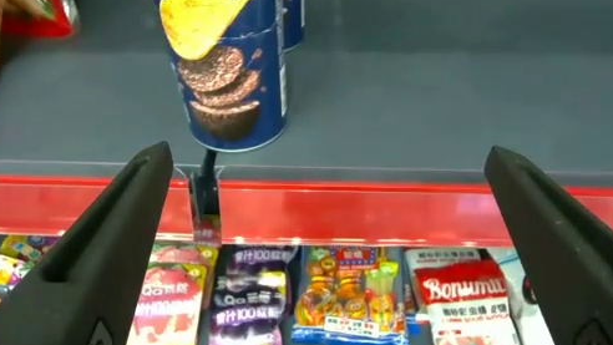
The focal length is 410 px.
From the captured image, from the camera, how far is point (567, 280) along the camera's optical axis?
0.089 m

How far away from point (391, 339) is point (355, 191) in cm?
40.9

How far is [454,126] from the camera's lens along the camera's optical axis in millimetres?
280

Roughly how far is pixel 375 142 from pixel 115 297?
0.205 meters

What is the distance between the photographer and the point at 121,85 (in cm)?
31.6

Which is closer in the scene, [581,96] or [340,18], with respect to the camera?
[581,96]

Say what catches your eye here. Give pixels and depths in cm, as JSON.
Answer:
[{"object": "dark blue can", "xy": [224, 46], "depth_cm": 21.0}]

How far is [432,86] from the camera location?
31.3cm

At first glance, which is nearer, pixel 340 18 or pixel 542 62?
pixel 542 62

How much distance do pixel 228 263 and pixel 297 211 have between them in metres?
0.441

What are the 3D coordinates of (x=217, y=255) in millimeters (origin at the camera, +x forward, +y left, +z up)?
(654, 144, -134)

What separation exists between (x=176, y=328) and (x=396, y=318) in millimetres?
317

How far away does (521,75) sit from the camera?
0.326m

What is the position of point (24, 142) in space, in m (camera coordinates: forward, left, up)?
(0.272, 0.190, 0.020)

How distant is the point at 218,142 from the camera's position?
0.255 metres

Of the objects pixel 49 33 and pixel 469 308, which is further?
pixel 469 308

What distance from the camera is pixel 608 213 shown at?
0.244 m

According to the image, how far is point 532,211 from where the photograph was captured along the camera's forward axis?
103 mm
